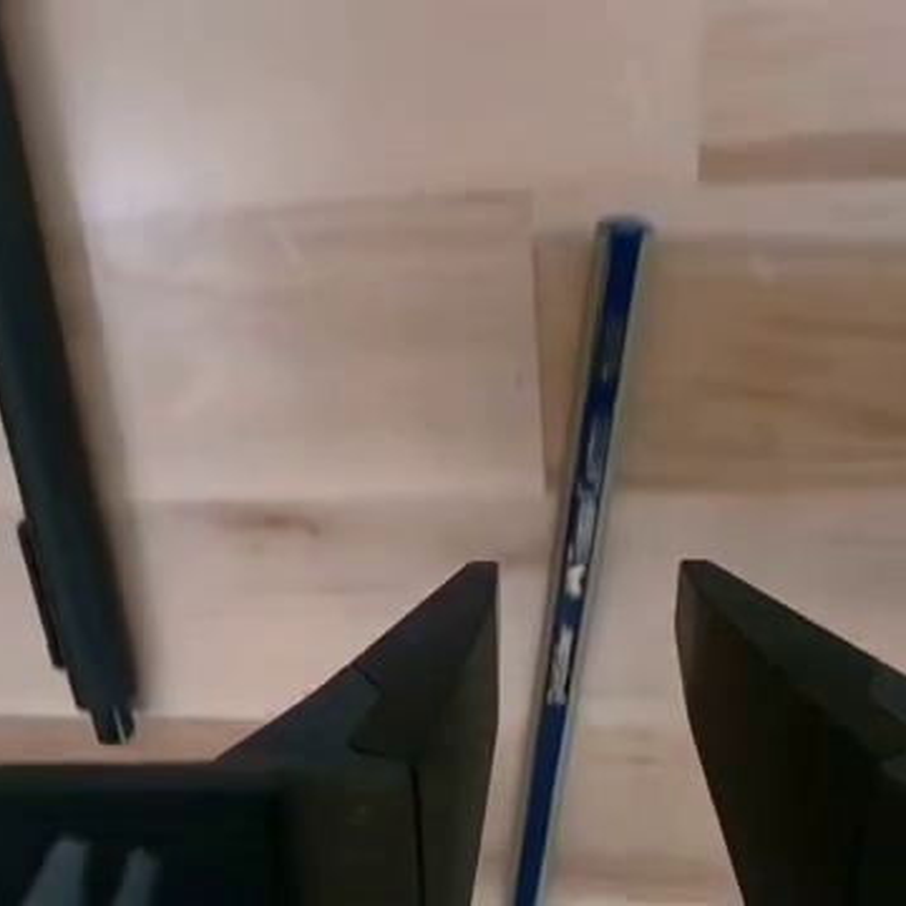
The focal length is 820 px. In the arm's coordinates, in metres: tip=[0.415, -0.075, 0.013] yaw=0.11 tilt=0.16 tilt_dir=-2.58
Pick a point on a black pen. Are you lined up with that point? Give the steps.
Black pen: at (11, 378)
Spot straight below the gripper: (605, 528)
Error right in the picture ≈ -0.086 m
Error up in the picture ≈ 0.024 m
Picture right, in the arm's axes = (cos(yaw), sin(yaw)) = (cos(0.11), sin(0.11)) = (0.994, 0.110)
Picture up, in the arm's axes = (-sin(yaw), cos(yaw)) = (-0.110, 0.994)
Move = error right × picture right + error up × picture up = -0.086 × (0.994, 0.110) + 0.024 × (-0.110, 0.994) = (-0.088, 0.014) m
New position = tip + move = (0.415, -0.075) + (-0.088, 0.014) = (0.327, -0.061) m
Distance to move = √((-0.088)² + 0.014²) = 0.089 m
Lined up (within 0.02 m)? 0.089 ≥ 0.02, so no
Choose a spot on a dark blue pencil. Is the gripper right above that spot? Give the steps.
Dark blue pencil: at (587, 479)
Spot straight below the gripper: (605, 528)
Error right in the picture ≈ -0.003 m
Error up in the picture ≈ 0.008 m
Picture right, in the arm's axes = (cos(yaw), sin(yaw)) = (cos(0.11), sin(0.11)) = (0.994, 0.110)
Picture up, in the arm's axes = (-sin(yaw), cos(yaw)) = (-0.110, 0.994)
Move = error right × picture right + error up × picture up = -0.003 × (0.994, 0.110) + 0.008 × (-0.110, 0.994) = (-0.004, 0.008) m
New position = tip + move = (0.415, -0.075) + (-0.004, 0.008) = (0.411, -0.067) m
Distance to move = √((-0.004)² + 0.008²) = 0.009 m
Lined up (within 0.02 m)? 0.009 < 0.02, so yes
